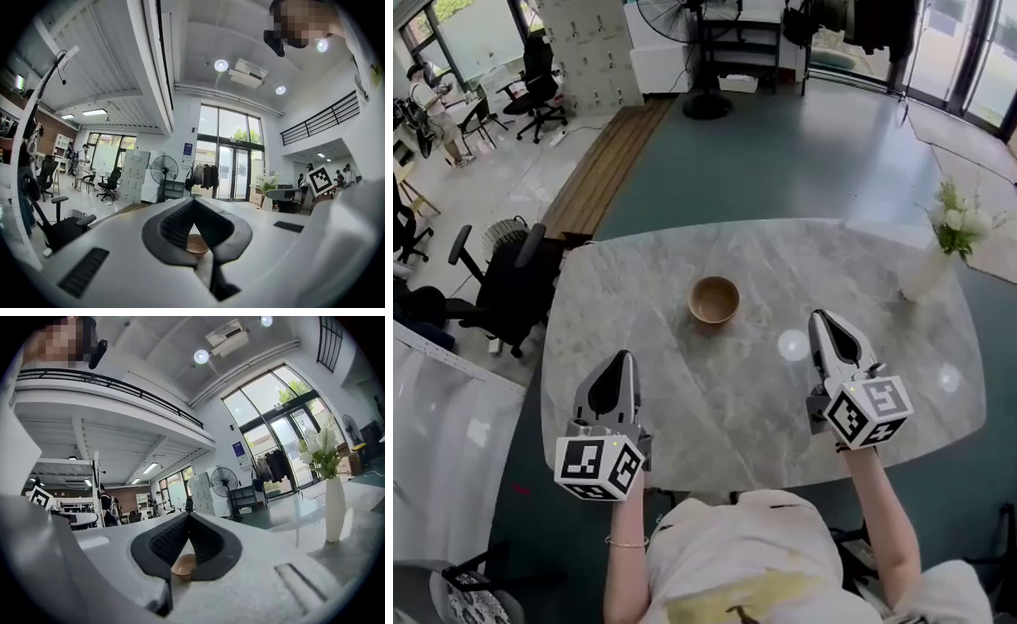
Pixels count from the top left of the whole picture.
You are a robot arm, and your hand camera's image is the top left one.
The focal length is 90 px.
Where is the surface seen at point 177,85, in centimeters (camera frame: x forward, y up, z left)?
(357.1, 312.9, 67.7)

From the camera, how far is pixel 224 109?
4.331 m

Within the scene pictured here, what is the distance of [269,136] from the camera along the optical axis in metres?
3.944

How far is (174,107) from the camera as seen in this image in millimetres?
3756

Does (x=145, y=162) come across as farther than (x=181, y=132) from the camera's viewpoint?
No

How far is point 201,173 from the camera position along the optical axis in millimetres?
3040

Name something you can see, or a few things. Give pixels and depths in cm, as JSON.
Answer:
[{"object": "standing fan", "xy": [164, 171], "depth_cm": 236.8}]

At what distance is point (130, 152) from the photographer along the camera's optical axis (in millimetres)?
2772

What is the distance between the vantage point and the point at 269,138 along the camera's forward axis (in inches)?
154.06

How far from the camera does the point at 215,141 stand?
3.830 metres

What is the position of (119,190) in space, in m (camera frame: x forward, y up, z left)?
(2.509, -1.259, 2.513)

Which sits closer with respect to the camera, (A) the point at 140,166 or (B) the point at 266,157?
(A) the point at 140,166

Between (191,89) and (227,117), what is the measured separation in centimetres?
221.8

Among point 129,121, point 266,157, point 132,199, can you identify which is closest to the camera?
point 132,199

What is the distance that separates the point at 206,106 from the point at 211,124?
1075mm

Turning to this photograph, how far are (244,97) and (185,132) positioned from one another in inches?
137.17

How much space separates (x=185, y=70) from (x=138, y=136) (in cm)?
388.4

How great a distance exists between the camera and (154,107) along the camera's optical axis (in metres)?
1.832
